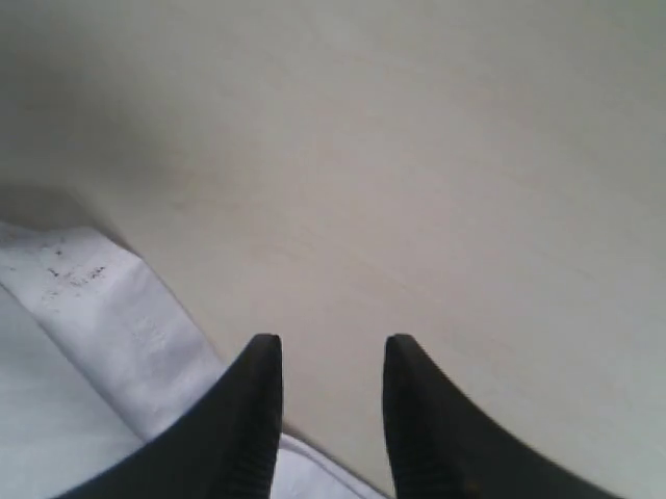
The forward offset of the cloth at (102, 307) from the gripper's fingertips along the approach axis is six centimetres.
For the fingers to line up with the cloth at (102, 307), the hand should shift eight centimetres to the left.
